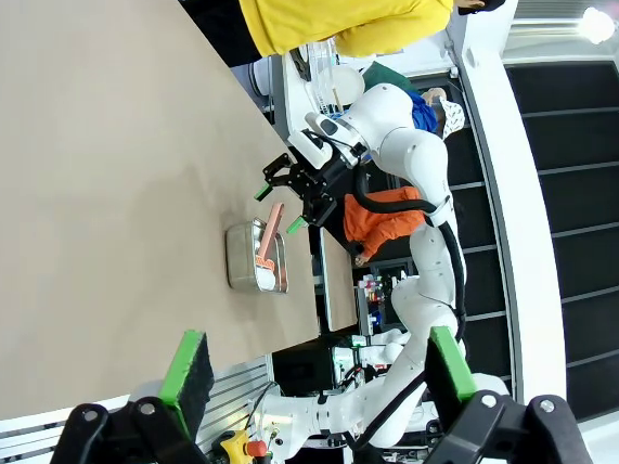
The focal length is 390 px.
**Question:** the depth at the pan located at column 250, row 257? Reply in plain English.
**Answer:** Looks like 2.1 ft.

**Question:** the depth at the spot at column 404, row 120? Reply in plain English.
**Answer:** Looks like 2.4 ft.

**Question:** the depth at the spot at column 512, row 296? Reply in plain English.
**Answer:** Looks like 14.2 ft.

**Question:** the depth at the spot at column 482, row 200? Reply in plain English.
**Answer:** Looks like 15.6 ft.

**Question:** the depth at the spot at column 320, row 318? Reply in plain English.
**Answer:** Looks like 6.5 ft.

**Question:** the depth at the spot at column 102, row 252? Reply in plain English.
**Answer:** Looks like 1.2 ft.

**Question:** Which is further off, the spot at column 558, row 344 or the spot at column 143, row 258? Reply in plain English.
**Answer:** Farther: the spot at column 558, row 344

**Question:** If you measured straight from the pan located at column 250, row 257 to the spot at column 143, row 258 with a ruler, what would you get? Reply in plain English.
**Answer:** I'd say 0.7 ft.

